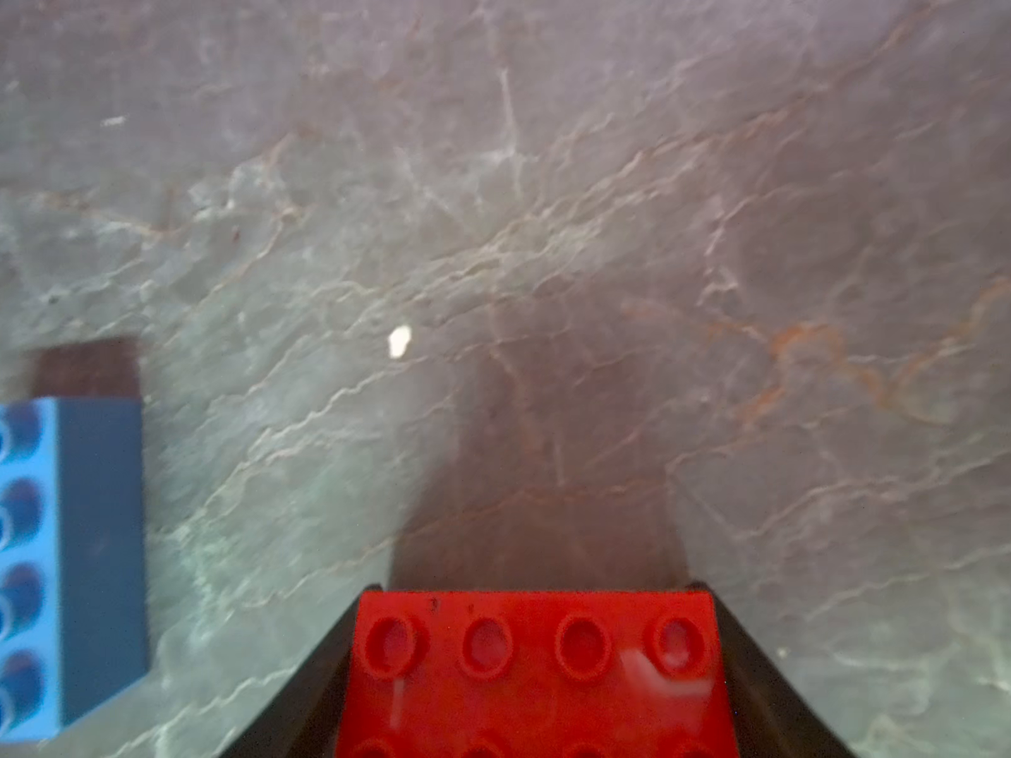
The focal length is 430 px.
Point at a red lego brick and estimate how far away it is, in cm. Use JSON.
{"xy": [483, 674], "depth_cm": 6.8}
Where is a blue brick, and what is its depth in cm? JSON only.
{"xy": [41, 519], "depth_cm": 8.9}
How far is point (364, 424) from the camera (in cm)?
10.5
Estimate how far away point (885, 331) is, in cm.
10.0
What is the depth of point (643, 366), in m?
0.102
